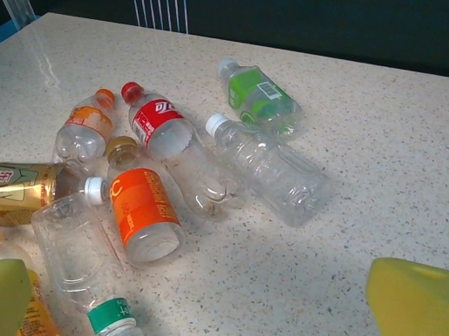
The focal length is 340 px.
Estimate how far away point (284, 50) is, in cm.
60.2
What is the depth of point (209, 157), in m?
0.371
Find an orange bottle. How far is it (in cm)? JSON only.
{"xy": [142, 211], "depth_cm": 31.5}
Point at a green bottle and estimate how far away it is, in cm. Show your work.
Location: (260, 97)
Endpoints: (239, 117), (272, 80)
Apparent size = √((272 − 239)² + (117 − 80)²) = 50 px
True size ≈ 6.4 cm
Distance from the camera = focal length × true size / apparent size = 340 × 6.4 / 50 = 43.5 cm
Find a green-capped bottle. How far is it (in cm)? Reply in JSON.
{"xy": [86, 264], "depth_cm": 29.2}
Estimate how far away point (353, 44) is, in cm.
54.9
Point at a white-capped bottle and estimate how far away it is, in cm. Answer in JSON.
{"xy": [273, 167], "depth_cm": 34.0}
